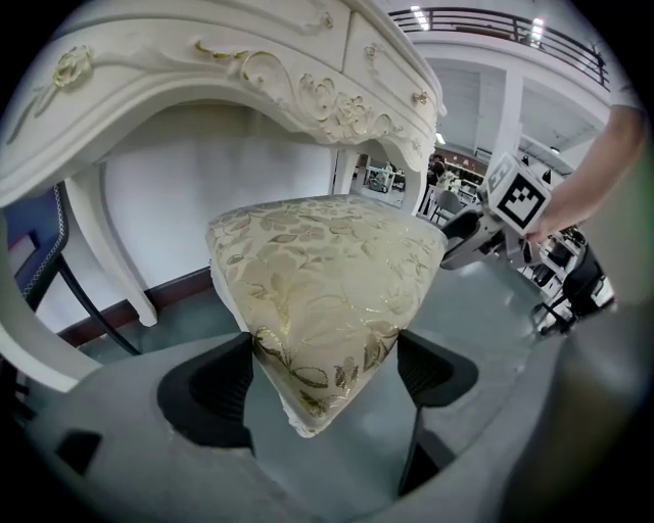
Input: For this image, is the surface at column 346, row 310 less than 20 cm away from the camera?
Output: yes
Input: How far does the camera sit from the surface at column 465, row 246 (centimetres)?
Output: 18.2
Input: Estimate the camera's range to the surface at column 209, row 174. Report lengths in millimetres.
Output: 367
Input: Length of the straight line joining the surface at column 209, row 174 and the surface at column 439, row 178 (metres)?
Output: 3.990
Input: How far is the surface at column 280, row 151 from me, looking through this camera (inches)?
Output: 19.4
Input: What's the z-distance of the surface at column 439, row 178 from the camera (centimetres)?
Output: 271.7
